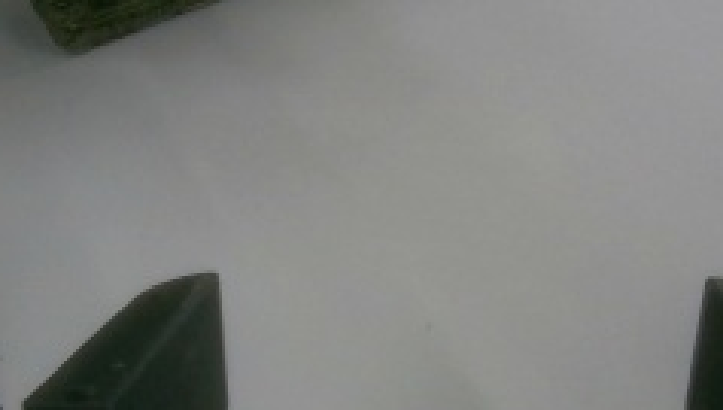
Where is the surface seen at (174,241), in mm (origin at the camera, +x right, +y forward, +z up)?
(-69, 249, -14)

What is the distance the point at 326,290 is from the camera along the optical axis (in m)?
0.23

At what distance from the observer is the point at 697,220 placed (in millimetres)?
227

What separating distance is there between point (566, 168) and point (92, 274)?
7.11 inches

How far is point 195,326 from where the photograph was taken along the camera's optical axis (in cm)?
8.7

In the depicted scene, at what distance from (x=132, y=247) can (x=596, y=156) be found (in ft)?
0.59

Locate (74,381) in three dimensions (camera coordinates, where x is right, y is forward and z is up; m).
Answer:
(-0.030, 0.069, -0.019)

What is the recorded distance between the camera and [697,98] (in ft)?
0.89

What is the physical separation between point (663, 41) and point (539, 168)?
0.10 meters

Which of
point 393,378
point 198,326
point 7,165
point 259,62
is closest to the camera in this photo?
point 198,326

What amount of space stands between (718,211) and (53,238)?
247 millimetres

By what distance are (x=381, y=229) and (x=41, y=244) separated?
5.11 inches

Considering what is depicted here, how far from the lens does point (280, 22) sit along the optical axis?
0.34m

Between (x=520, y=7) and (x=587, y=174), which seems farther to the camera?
(x=520, y=7)

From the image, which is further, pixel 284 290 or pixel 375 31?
pixel 375 31

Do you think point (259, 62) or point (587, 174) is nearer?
point (587, 174)

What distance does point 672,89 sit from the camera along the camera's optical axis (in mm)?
277

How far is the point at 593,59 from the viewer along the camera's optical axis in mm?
297

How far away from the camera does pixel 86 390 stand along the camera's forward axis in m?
0.07

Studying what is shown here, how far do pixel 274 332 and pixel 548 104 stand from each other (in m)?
0.15

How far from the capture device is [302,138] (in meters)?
0.28

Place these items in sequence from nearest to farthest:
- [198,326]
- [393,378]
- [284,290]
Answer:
[198,326], [393,378], [284,290]

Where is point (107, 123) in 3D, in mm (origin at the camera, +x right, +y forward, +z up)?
(-112, 302, 35)
